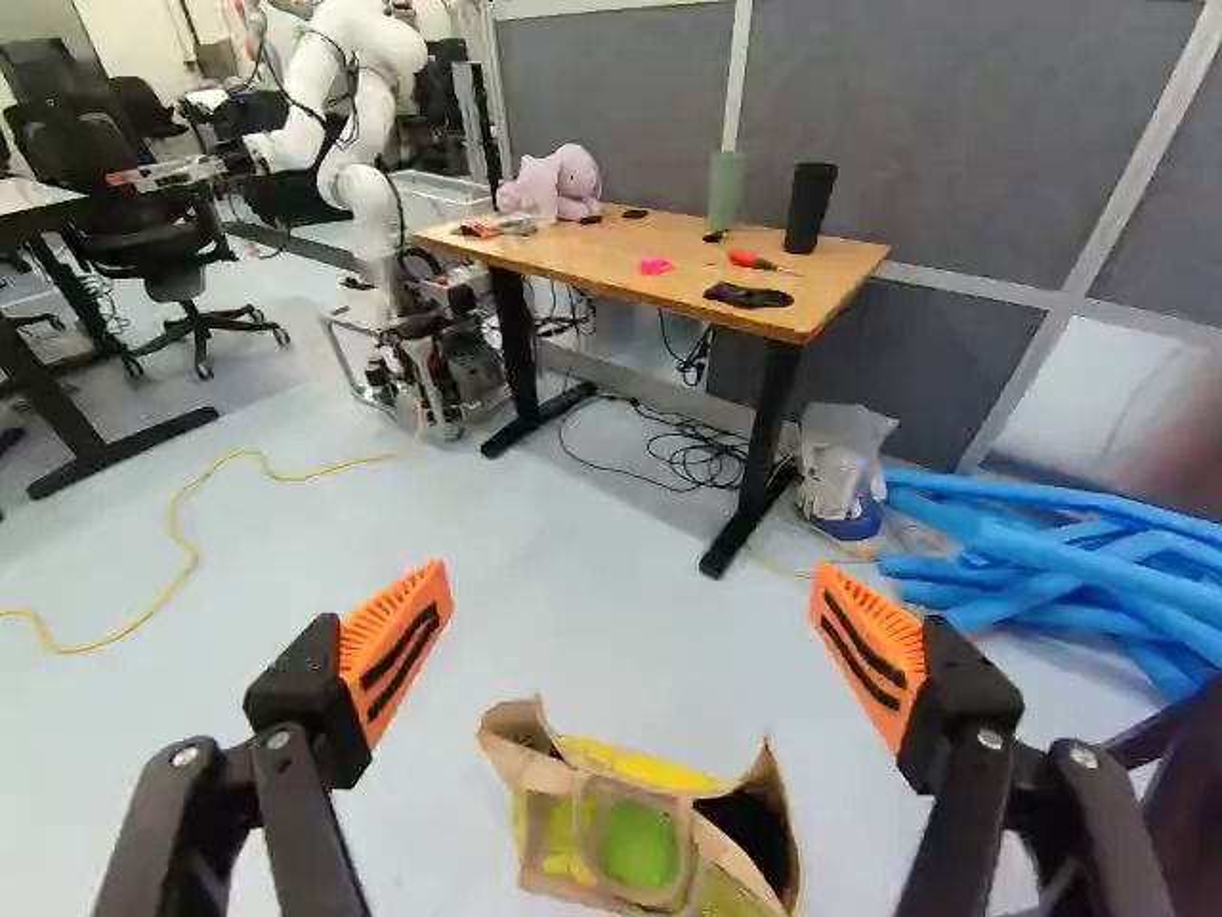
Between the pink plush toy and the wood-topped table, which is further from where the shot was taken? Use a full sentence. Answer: Of the wood-topped table and the pink plush toy, the one sitting further away is the pink plush toy.
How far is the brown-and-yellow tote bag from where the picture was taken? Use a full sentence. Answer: From where the picture was taken, the brown-and-yellow tote bag is about 66.9 cm away.
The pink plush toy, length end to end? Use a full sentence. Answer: The real-world length of the pink plush toy comes to approximately 26.1 cm.
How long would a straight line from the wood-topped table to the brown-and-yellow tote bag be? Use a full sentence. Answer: The Euclidean distance from the wood-topped table to the brown-and-yellow tote bag measures 102.9 cm.
